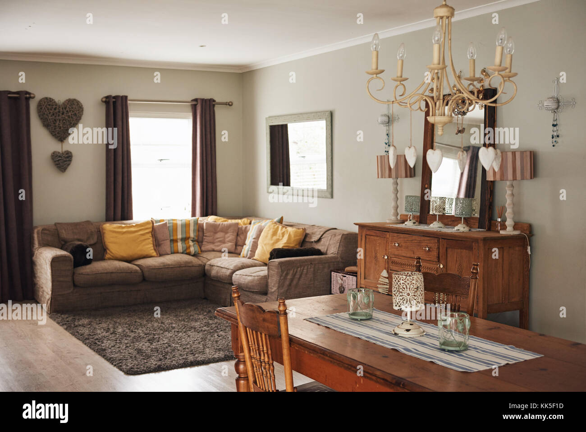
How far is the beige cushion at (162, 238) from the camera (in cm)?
677.0
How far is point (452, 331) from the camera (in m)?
2.127
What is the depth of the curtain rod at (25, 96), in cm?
644.1
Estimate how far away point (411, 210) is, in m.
5.031
